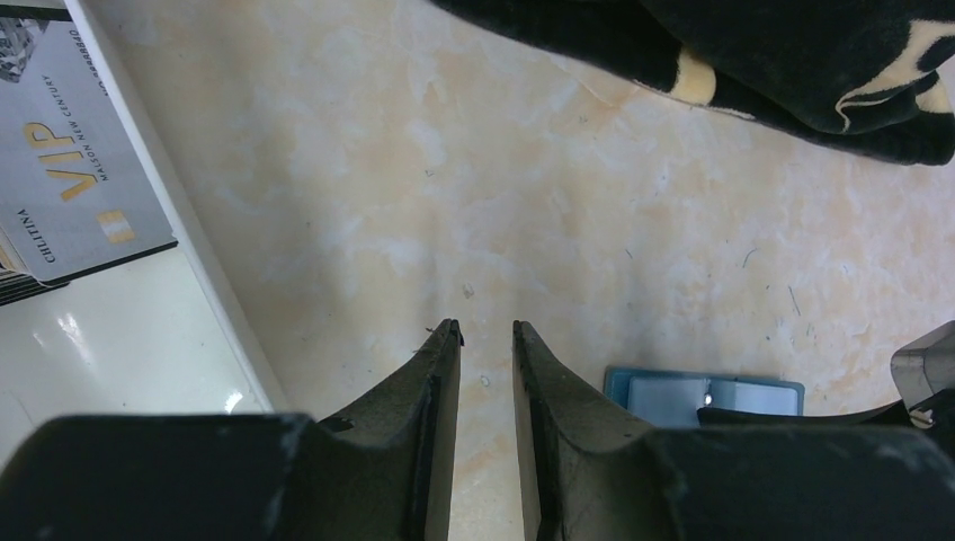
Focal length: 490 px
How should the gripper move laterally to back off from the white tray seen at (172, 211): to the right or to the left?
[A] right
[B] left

A

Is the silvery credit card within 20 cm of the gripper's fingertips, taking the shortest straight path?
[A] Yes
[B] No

A

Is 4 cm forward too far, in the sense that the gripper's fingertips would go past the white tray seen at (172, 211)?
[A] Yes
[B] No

B

